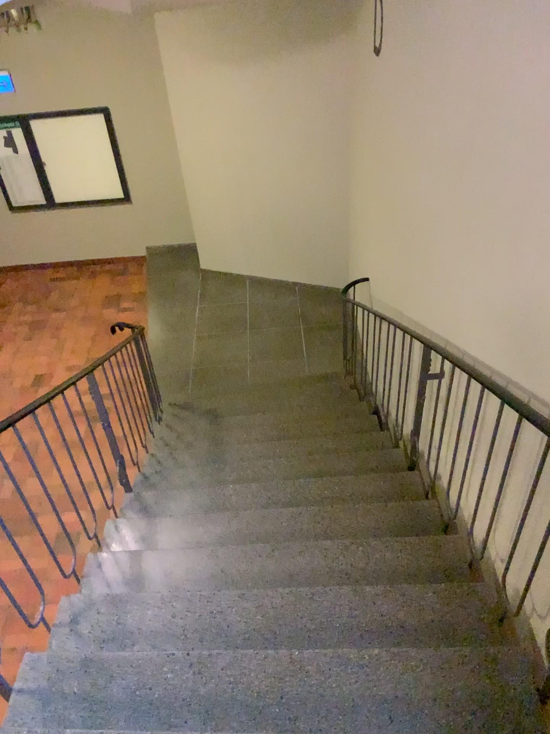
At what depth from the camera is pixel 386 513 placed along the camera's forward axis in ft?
9.55

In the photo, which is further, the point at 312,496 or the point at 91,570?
the point at 312,496

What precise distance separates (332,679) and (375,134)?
3670 millimetres

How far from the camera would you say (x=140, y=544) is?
2.77m

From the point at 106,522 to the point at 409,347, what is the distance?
191cm

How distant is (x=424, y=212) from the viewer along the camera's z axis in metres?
3.19

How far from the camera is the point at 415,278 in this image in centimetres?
344

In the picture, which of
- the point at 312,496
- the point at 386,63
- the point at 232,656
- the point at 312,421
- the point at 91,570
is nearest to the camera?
the point at 232,656

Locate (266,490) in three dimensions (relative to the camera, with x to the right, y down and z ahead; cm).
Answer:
(-4, 71, 329)

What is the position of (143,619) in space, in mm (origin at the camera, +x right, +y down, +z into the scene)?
(-477, 949, 2223)

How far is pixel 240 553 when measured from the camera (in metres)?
2.64

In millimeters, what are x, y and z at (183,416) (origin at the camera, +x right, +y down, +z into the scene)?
(-709, 443, 4773)

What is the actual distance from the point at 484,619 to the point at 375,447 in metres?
1.75

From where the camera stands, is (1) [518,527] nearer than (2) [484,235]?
Yes

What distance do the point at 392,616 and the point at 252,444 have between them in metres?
1.98

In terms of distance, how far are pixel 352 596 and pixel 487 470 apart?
70 centimetres

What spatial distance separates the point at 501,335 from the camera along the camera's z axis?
2170 mm

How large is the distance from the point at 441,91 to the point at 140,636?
2.53 meters

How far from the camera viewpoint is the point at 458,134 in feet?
8.18

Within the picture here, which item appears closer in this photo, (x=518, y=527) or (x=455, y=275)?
(x=518, y=527)

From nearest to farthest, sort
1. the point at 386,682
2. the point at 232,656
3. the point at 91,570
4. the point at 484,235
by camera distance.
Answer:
the point at 386,682, the point at 232,656, the point at 484,235, the point at 91,570

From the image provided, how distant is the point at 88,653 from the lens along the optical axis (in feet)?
6.75

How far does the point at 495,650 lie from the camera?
1.92 meters
